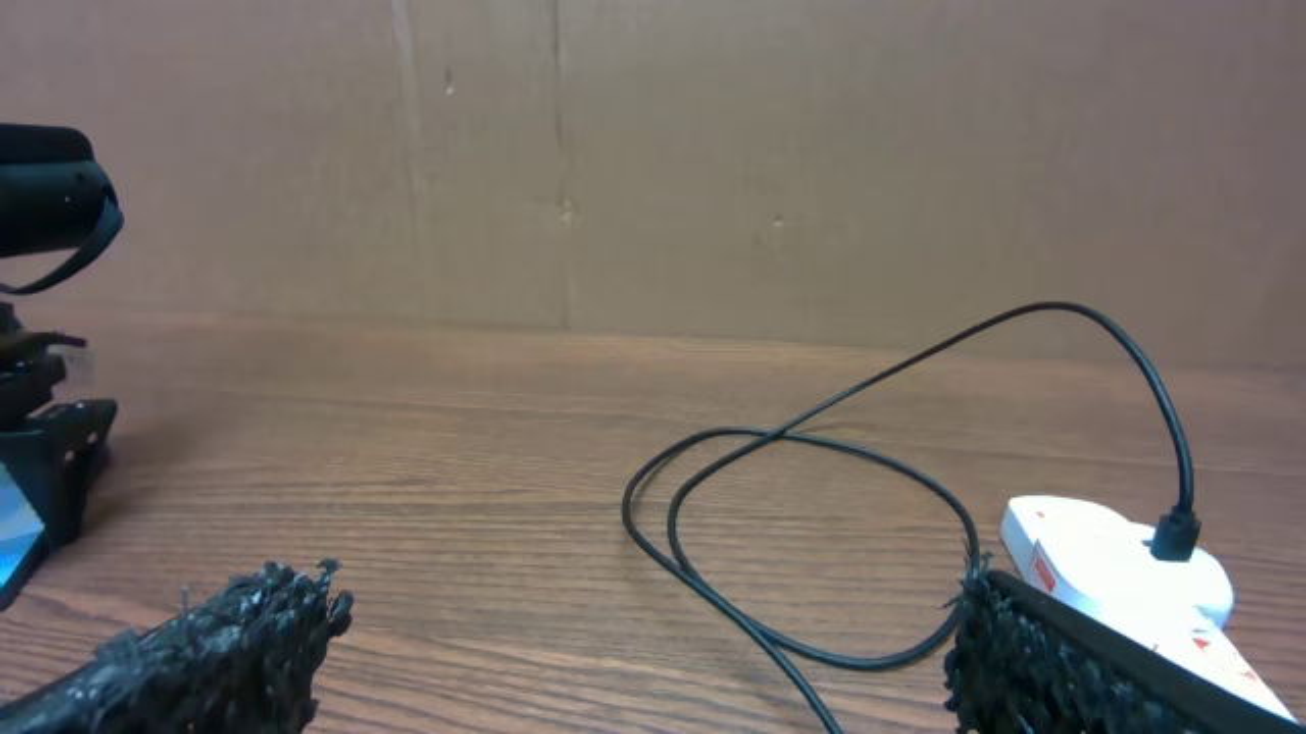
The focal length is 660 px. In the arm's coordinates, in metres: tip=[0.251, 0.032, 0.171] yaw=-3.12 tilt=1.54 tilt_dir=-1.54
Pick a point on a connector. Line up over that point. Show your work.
Connector: pixel (1180, 527)
Going straight down, the gripper lands: below the picture
Offset right in the picture ~ 0.229 m
Offset up in the picture ~ 0.156 m
Picture right, in the arm's axes = (cos(yaw), sin(yaw)) = (cos(-3.12), sin(-3.12)) = (-1.000, -0.022)
Picture up, in the arm's axes = (-sin(yaw), cos(yaw)) = (0.022, -1.000)
Move = offset right * picture right + offset up * picture up = 0.229 * (-1.000, -0.022) + 0.156 * (0.022, -1.000) = (-0.226, -0.161) m
Target = tip + move = (0.251, 0.032) + (-0.226, -0.161) = (0.025, -0.129) m
Length of the move = sqrt((-0.226)**2 + (-0.161)**2) = 0.277 m
Lined up to begin with (within 0.02 m)? 0.277 >= 0.02, so no
